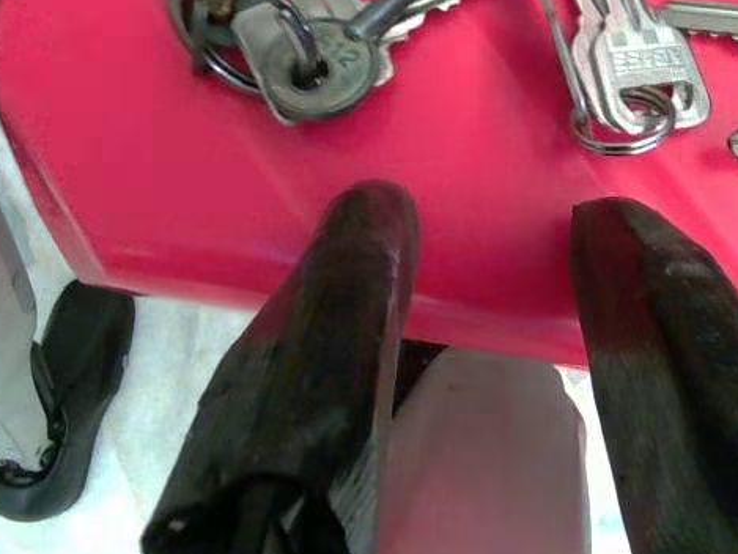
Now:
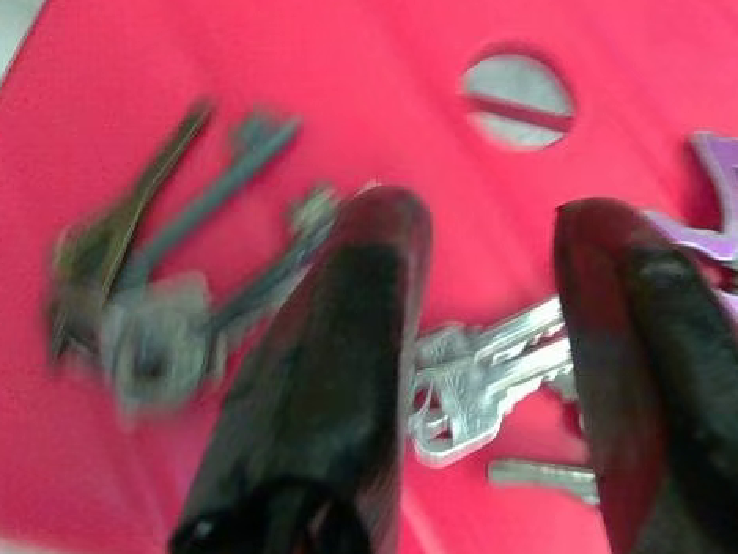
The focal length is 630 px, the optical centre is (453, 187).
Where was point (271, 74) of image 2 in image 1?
out of view
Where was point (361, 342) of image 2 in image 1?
on the gripper
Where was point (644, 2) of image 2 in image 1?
out of view
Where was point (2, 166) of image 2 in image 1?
out of view
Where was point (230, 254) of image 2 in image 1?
out of view
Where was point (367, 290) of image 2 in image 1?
on the gripper
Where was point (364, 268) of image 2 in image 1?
on the gripper
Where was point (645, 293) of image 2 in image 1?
on the gripper
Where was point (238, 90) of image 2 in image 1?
out of view
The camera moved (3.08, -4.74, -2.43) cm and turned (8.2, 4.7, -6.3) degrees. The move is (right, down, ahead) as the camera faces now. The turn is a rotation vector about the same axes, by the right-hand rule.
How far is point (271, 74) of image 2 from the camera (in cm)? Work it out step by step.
Same point in image 1: out of view, so can't triangulate
Depth by eye ≈ 16.5 cm
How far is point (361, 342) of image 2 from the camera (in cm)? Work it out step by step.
Same point in image 1: it moves with the camera, so can't triangulate
Depth by eye ≈ 6.2 cm
